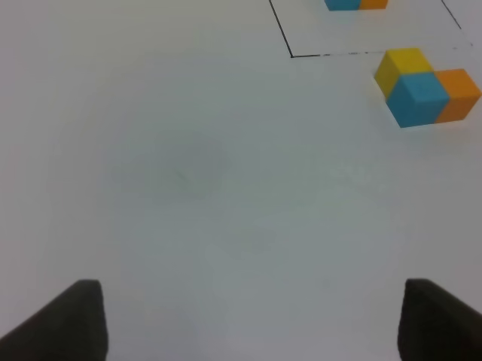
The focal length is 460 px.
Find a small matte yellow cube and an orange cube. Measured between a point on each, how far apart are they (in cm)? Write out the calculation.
Small matte yellow cube: pixel (401, 62), depth: about 48.5 cm
Orange cube: pixel (464, 93), depth: about 46.0 cm
Offset in the image plane: about 6.6 cm
Depth offset = 48.5 - 46.0 = 2.5 cm
Distance = sqrt(offset in the image plane^2 + depth offset^2) = sqrt(6.6^2 + 2.5^2) = 7.1 cm
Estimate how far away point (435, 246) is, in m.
0.40
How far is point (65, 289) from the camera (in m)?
0.34
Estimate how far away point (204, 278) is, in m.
0.36
